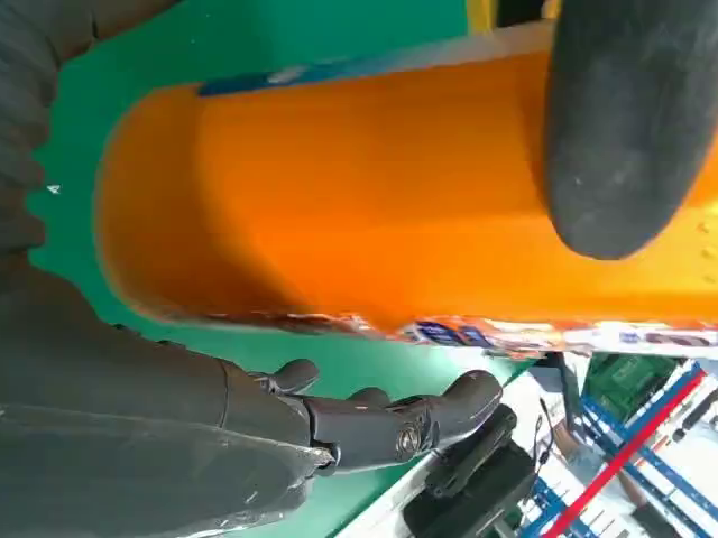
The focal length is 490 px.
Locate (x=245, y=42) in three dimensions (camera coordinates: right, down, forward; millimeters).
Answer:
(-56, -113, 243)

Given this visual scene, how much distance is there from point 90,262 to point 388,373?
0.35 metres

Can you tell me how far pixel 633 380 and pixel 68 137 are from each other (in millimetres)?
2890

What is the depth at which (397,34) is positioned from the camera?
292 mm

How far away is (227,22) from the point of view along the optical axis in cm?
23.3

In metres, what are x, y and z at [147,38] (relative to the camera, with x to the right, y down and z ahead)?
(-0.094, -0.103, 0.218)

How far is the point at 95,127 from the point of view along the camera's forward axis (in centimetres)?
22.8

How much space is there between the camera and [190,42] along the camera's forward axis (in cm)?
22.9

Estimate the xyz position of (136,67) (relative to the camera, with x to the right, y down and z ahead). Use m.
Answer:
(-0.101, -0.091, 0.223)

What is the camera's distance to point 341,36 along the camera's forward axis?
10.65 inches

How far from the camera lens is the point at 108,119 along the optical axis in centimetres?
22.9

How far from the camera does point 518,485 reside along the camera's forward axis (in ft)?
2.81

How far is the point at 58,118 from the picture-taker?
21.7 centimetres

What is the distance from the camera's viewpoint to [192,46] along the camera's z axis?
23.1cm
